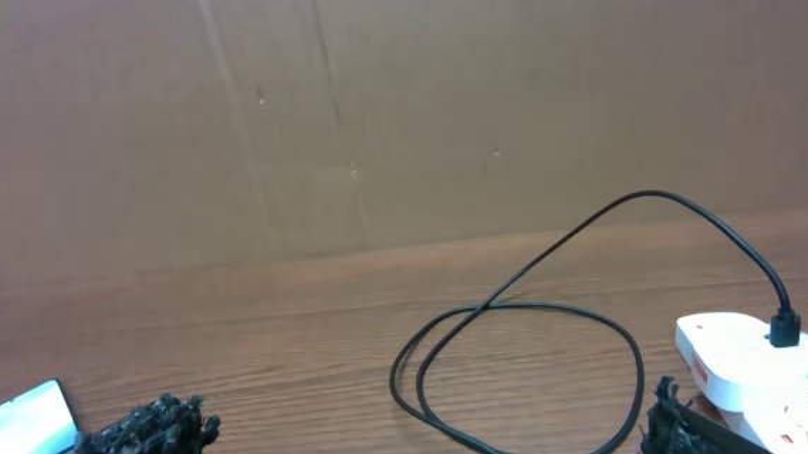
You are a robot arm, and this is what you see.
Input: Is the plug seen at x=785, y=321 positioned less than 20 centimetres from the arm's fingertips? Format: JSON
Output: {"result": false}
